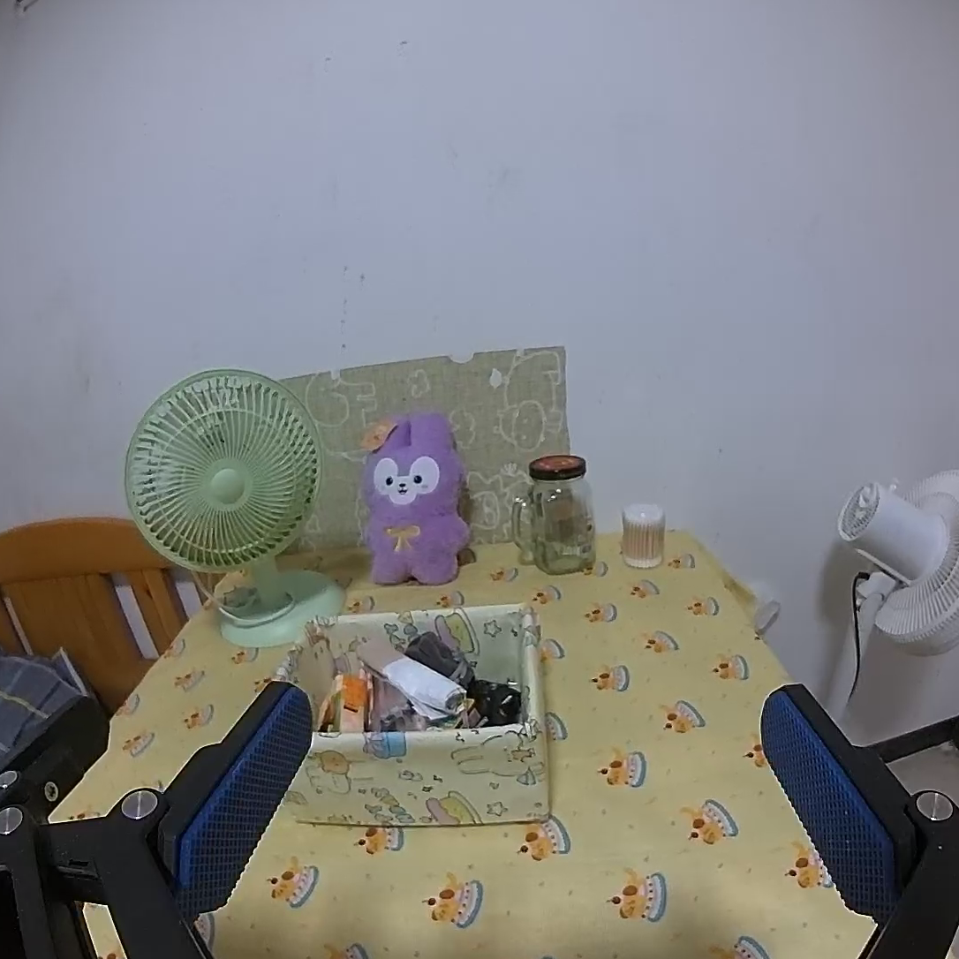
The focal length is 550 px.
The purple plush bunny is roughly 12.3 cm across.
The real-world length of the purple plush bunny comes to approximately 22.8 cm.
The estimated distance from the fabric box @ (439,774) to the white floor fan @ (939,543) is 72.1 cm.
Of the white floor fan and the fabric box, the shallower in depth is the fabric box.
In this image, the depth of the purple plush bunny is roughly 68.3 cm.
